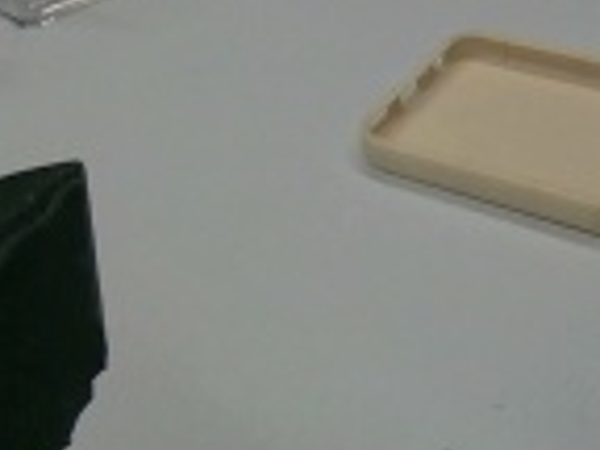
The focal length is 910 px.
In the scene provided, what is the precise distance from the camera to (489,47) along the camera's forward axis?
33.4 cm

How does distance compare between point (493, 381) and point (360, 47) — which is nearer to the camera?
point (493, 381)

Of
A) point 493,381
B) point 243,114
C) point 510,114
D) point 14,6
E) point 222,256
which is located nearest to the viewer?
point 493,381

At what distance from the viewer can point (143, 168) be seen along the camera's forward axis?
1.044 feet

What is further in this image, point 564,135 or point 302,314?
point 564,135

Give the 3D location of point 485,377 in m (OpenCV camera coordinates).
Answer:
(0.047, 0.038, 0.226)

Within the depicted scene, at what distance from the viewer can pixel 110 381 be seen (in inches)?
9.75

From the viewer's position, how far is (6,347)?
0.077 metres

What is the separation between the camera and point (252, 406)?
233 mm

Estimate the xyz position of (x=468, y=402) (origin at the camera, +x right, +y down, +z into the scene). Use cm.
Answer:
(4.2, 4.3, 22.2)

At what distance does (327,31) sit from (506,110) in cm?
9.6

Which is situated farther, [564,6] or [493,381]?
[564,6]

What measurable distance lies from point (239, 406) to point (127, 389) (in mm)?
31

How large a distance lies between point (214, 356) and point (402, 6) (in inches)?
7.76

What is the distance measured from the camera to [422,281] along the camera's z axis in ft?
0.839

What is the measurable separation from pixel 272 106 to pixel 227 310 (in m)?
0.103

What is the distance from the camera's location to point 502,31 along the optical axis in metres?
0.354

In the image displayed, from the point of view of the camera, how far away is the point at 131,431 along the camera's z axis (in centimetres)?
23.4

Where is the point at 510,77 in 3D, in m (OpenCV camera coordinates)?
(0.078, -0.055, 0.328)

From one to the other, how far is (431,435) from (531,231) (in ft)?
0.249

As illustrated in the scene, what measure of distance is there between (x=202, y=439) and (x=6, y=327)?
15.7 centimetres

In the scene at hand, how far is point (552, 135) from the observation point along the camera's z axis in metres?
0.297

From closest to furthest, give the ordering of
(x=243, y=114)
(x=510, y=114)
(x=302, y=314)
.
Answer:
(x=302, y=314) → (x=510, y=114) → (x=243, y=114)
